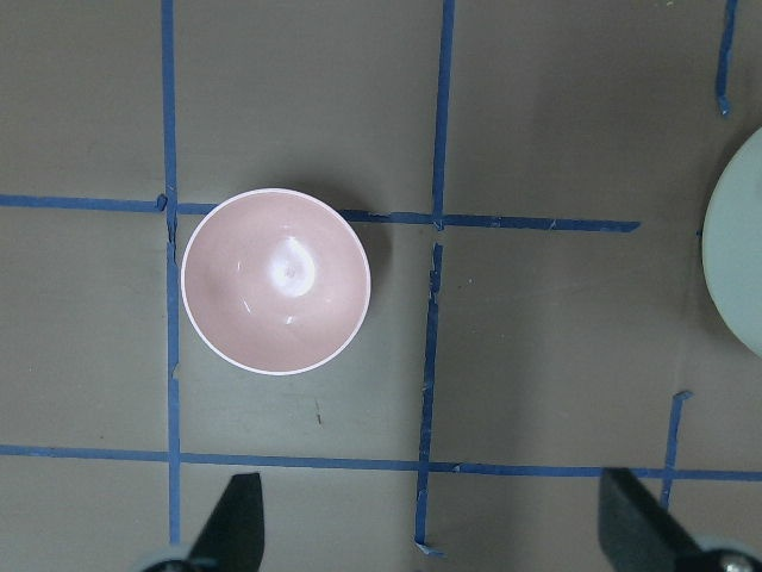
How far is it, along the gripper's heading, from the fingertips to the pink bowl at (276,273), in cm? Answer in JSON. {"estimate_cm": 34.1}
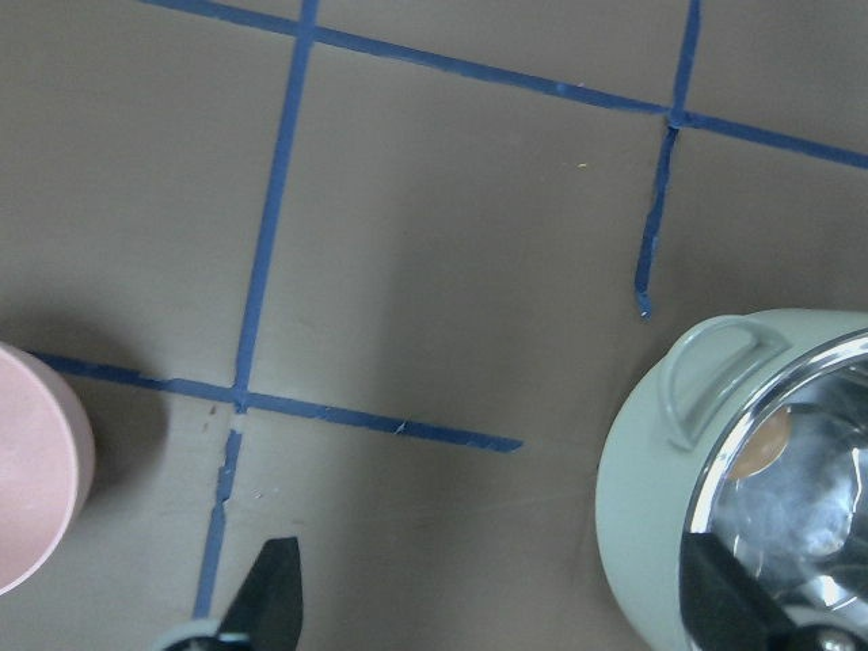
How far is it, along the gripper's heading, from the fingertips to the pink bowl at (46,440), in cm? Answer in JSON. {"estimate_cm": 22.8}
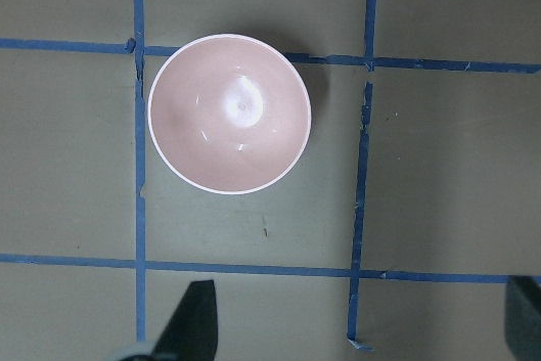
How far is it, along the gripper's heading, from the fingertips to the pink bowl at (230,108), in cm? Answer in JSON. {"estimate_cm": 34.1}
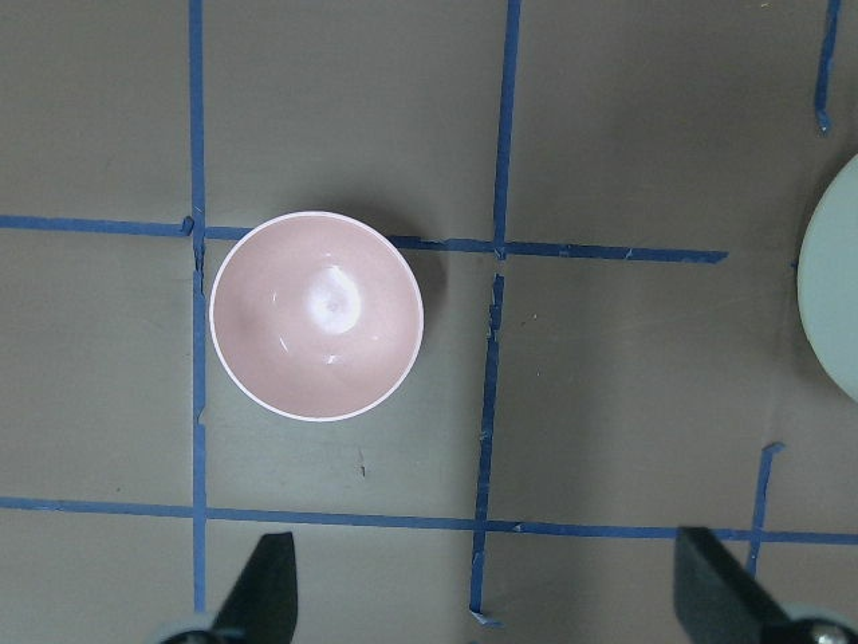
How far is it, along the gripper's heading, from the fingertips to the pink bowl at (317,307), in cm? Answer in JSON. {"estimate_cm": 34.1}
